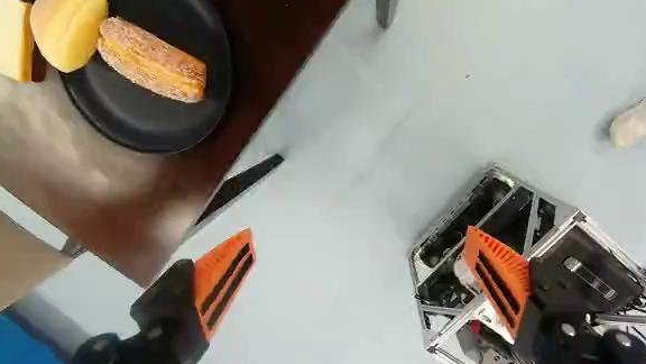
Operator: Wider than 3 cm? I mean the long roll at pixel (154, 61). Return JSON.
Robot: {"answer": true}
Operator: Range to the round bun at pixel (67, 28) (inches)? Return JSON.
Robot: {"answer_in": 12.3}
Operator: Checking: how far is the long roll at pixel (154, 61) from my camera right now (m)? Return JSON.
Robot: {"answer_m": 0.319}
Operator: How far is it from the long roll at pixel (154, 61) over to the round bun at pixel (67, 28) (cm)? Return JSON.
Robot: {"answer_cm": 11.6}
